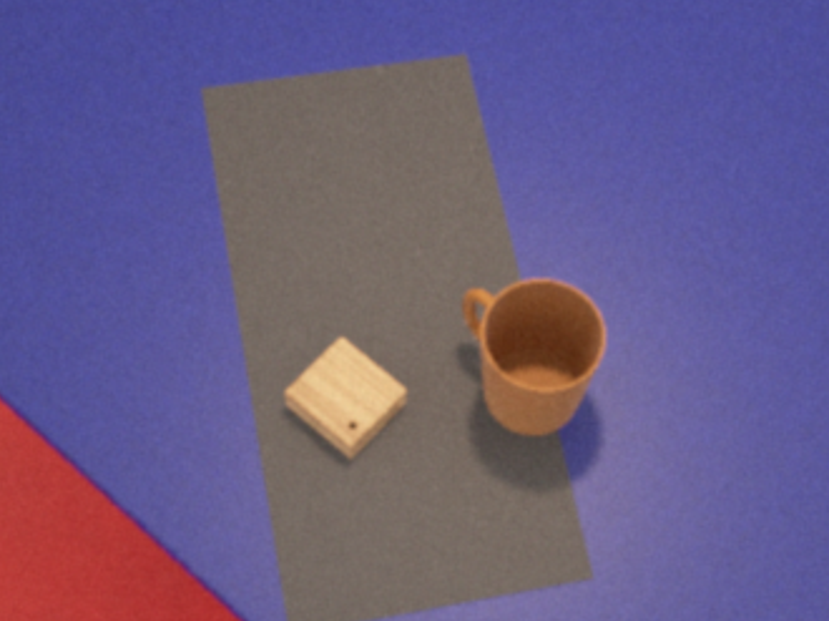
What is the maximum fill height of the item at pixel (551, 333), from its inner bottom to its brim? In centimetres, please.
9.6 cm
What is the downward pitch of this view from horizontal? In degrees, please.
62°
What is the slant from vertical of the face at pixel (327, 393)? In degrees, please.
90°
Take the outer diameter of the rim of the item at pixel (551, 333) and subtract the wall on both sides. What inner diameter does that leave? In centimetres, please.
8.6 cm
